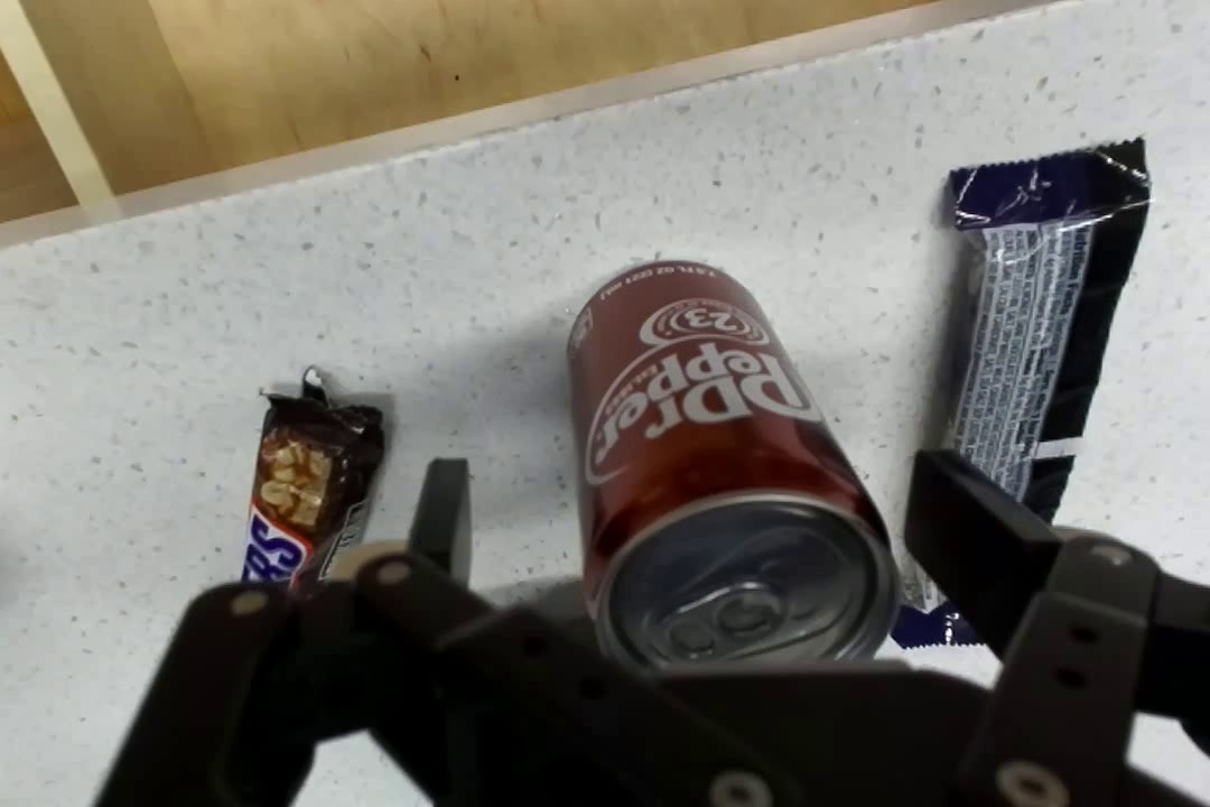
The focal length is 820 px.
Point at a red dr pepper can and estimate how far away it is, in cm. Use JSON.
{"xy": [740, 569], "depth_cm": 14.9}
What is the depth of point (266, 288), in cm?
22.6
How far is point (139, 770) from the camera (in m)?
0.08
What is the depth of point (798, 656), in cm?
15.6
